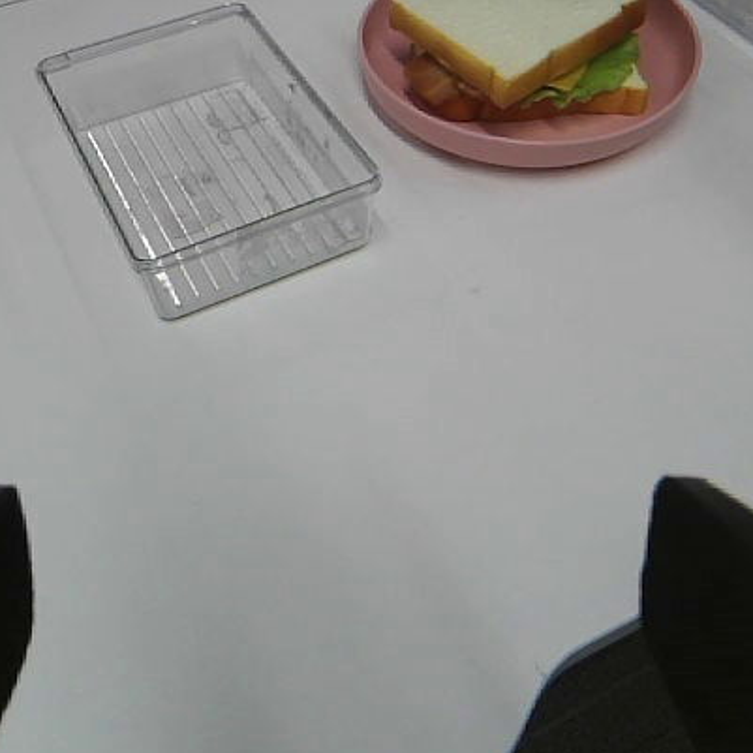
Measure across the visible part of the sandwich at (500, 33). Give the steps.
Real span ≈ 13.4 cm
Edges: (409, 38), (638, 26)
Span in pixels = √((638 - 409)² + (38 - 26)²) = 229 px
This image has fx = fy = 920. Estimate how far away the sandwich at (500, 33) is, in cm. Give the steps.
Distance from the camera = focal length · real span / span in pixels = 920 · 13.4 / 229 = 53.8 cm
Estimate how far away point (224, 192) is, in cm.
53.5
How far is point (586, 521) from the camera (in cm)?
38.9
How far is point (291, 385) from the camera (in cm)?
44.2
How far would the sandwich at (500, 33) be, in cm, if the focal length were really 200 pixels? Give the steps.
Distance from the camera = focal length · real span / span in pixels = 200 · 13.4 / 229 = 11.7 cm
